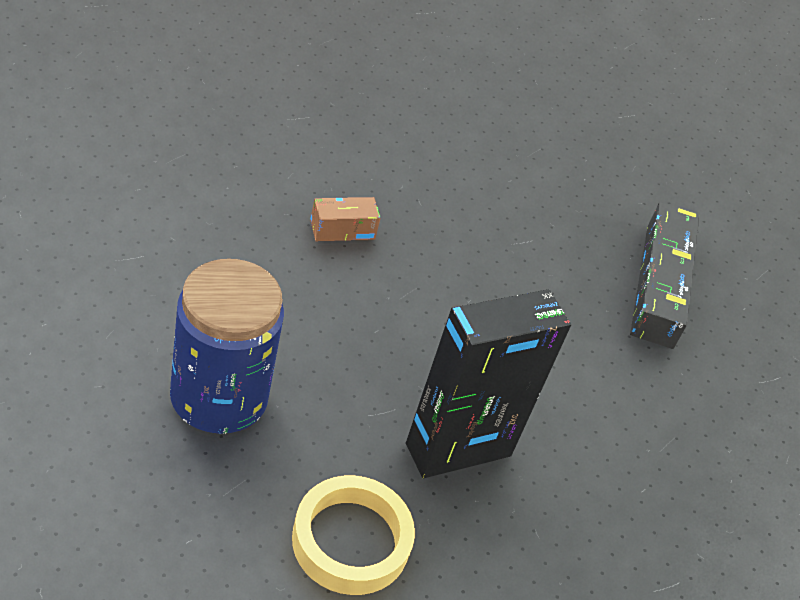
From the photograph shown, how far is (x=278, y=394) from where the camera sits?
109.8cm

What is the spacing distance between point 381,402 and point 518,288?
22.5 centimetres

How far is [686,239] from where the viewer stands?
4.251ft

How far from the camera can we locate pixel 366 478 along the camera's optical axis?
3.366 feet

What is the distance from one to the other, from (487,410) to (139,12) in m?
0.728

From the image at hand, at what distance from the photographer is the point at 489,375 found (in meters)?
0.975

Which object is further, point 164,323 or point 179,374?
point 164,323

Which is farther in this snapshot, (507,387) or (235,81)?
(235,81)

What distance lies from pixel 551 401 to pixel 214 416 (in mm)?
332

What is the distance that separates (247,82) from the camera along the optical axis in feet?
4.572

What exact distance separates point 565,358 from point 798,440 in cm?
24.4

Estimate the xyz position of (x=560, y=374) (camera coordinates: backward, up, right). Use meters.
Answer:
(-1.182, -0.074, 0.159)

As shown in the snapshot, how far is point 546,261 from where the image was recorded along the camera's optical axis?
4.225 ft

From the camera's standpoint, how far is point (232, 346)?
965 mm

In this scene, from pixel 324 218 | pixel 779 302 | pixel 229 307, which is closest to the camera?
pixel 229 307

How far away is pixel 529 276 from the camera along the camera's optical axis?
1.267 meters

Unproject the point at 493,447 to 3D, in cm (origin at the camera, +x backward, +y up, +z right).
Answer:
(-107.4, -13.3, 8.4)
